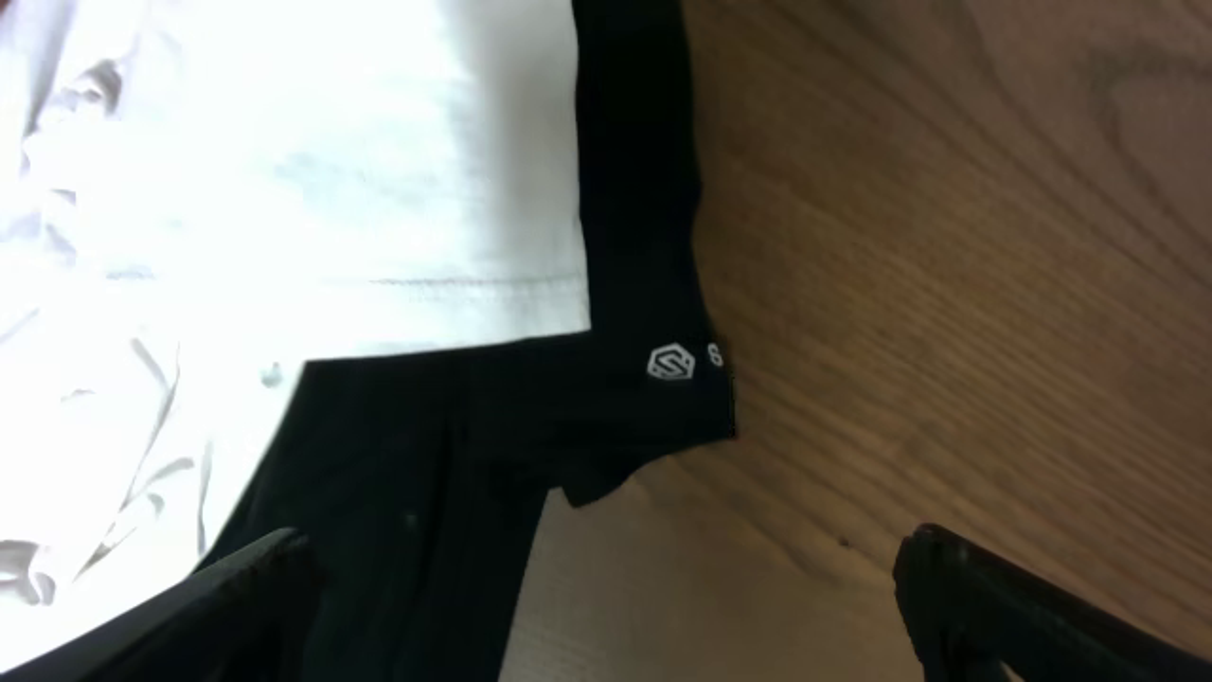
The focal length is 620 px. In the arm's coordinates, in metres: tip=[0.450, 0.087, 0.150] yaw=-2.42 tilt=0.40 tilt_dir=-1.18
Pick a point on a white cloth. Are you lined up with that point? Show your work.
White cloth: at (288, 163)
Spot straight below the gripper: (559, 405)
Offset right in the image ≈ -0.091 m
Offset up in the image ≈ 0.083 m
Image right, in the arm's axes = (cos(yaw), sin(yaw)) = (cos(-2.42), sin(-2.42)) = (-0.751, -0.661)
Image up, in the arm's axes = (-sin(yaw), cos(yaw)) = (0.661, -0.751)
Move = offset right × image right + offset up × image up = -0.091 × (-0.751, -0.661) + 0.083 × (0.661, -0.751) = (0.123, -0.002) m
New position = tip + move = (0.450, 0.087) + (0.123, -0.002) = (0.573, 0.085) m
Length of the move = √(0.123² + (-0.002)²) = 0.123 m
Lined up (within 0.02 m)? 0.123 ≥ 0.02, so no
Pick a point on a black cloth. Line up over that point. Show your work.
Black cloth: at (427, 444)
Spot straight below the gripper: (559, 405)
Offset right in the image ≈ -0.049 m
Offset up in the image ≈ -0.014 m
Image right, in the arm's axes = (cos(yaw), sin(yaw)) = (cos(-2.42), sin(-2.42)) = (-0.751, -0.661)
Image up, in the arm's axes = (-sin(yaw), cos(yaw)) = (0.661, -0.751)
Move = offset right × image right + offset up × image up = -0.049 × (-0.751, -0.661) + (-0.014) × (0.661, -0.751) = (0.028, 0.043) m
New position = tip + move = (0.450, 0.087) + (0.028, 0.043) = (0.478, 0.130) m
Length of the move = √(0.028² + 0.043²) = 0.051 m
Lined up already (within 0.02 m)? 0.051 ≥ 0.02, so no
